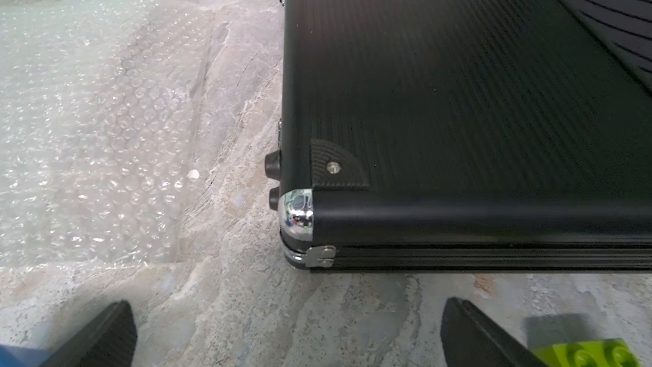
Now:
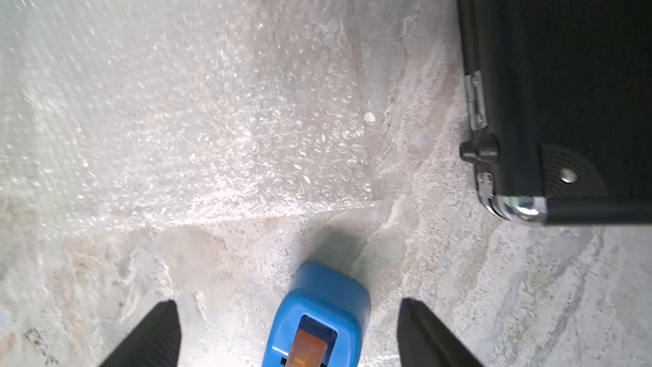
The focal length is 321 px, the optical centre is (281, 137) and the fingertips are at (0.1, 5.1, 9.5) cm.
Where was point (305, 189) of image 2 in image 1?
[88, 237]
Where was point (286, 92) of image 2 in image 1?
[110, 135]
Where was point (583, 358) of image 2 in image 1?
out of view
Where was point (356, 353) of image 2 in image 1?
out of view
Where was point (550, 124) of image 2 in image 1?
[322, 126]
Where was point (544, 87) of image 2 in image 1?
[320, 105]
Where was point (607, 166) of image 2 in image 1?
[370, 165]
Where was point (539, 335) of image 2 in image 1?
out of view
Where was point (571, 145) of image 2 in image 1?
[340, 147]
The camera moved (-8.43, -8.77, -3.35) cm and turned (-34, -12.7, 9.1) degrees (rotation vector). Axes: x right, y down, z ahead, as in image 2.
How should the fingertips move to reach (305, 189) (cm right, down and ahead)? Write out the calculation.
Same point in image 1: (88, 237)
Lens distortion: small
Without the rotation = (88, 237) rotated by (34, 12.7, -9.1) degrees = (180, 62)
Parallax in y = 62 - 189 = -127 px
Pixels from centre = 62 - 137 = -75 px
Depth = (focal length * move down - pixels from centre * move ahead) / parallax = (321 * (-8.77) - (-75) * (-3.35)) / (-127) = (-2815.17 - 251.25) / (-127) = -3066.42 / (-127) = 24.1 cm
Right of the camera: about 1.8 cm
Down from the camera: about 3.6 cm
Offset = (right, down, depth) - fingertips = (1.8, 3.6, 24.1) - (0.1, 5.1, 9.5) = (1.7, -1.5, 14.6) cm
Between the fingers? no
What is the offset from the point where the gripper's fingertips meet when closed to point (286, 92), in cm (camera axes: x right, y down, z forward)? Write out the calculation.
Same point in image 1: (110, 135)
Lens distortion: small
Without the rotation = (110, 135) rotated by (34, 12.7, -9.1) degrees = (160, -44)
Parallax in y = -44 - 92 = -136 px
Pixels from centre = -44 - 137 = -181 px
Depth = (focal length * move down - pixels from centre * move ahead) / parallax = (321 * (-8.77) - (-181) * (-3.35)) / (-136) = (-2815.17 - 606.35) / (-136) = -3421.52 / (-136) = 25.2 cm
Right of the camera: about 0.4 cm
Down from the camera: about -3.3 cm
Offset = (right, down, depth) - fingertips = (0.4, -3.3, 25.2) - (0.1, 5.1, 9.5) = (0.3, -8.4, 15.7) cm
Between the fingers? no
